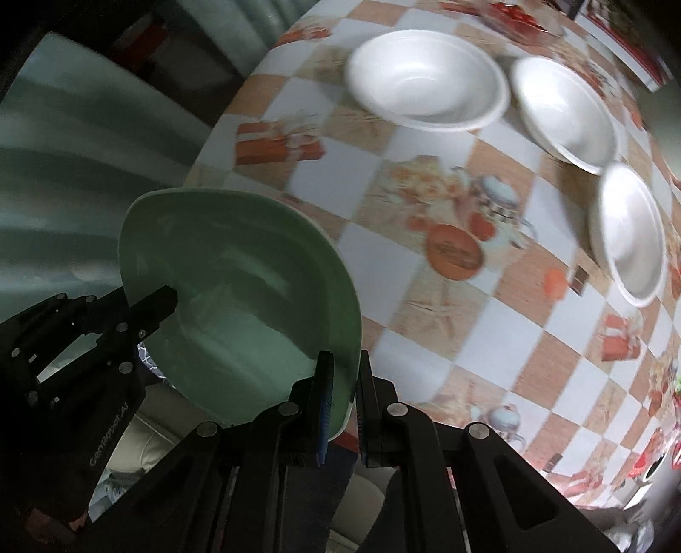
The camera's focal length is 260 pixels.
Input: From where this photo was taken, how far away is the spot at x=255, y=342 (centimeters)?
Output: 14.2
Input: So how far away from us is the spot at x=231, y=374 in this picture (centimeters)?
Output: 14.8
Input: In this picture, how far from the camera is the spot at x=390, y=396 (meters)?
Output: 0.086
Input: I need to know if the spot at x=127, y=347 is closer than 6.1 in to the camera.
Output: yes
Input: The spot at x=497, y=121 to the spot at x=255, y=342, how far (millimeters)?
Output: 257
